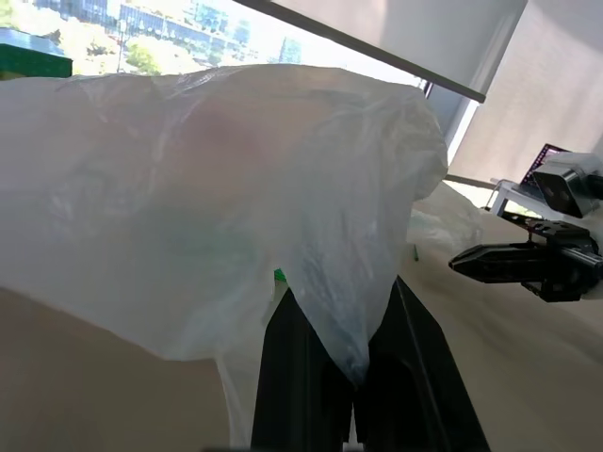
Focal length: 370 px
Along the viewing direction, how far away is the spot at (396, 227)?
~7.2 centimeters.

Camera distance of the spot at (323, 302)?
~6.3 centimeters.

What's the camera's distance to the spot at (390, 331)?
~6.3 centimeters.

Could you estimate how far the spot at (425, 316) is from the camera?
~6.6 centimeters.

